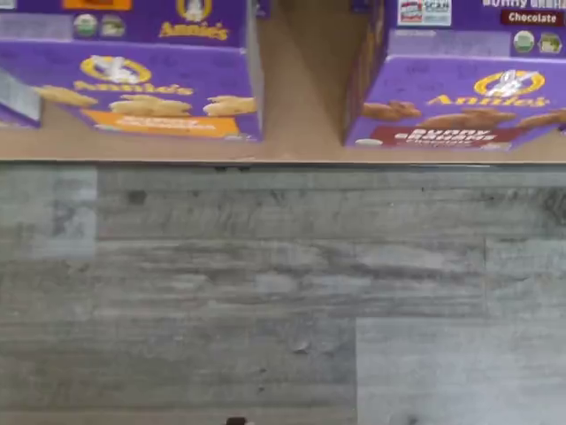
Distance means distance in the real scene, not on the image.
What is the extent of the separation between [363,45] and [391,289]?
0.256 m

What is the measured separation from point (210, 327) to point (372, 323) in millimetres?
155

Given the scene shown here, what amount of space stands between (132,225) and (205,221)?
7.0 centimetres

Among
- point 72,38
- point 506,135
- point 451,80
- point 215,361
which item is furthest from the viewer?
point 215,361

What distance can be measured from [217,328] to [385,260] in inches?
6.81

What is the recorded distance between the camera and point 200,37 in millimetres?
250

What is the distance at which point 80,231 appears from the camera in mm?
513

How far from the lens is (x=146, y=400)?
0.502m

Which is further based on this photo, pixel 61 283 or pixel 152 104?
pixel 61 283

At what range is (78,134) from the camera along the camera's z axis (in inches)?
17.69

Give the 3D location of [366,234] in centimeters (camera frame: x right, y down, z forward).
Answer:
(7.3, 1.2, 51.5)

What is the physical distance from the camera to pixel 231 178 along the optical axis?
51.7cm

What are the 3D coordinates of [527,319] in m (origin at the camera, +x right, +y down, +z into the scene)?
(0.225, 0.092, 0.509)

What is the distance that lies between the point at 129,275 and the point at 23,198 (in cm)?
12.6

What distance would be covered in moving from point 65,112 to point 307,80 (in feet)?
0.673

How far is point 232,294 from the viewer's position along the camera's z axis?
509mm

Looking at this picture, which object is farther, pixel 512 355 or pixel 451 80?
pixel 512 355

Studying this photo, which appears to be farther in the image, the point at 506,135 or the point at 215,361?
the point at 215,361

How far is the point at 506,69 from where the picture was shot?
0.853 ft

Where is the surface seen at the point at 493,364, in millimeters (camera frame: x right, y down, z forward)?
(192, 134, 506)

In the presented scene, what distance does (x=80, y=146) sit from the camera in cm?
44.9

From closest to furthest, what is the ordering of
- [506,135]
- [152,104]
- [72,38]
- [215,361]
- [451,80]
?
[72,38] < [451,80] < [152,104] < [506,135] < [215,361]

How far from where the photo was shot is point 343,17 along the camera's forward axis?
1.496ft
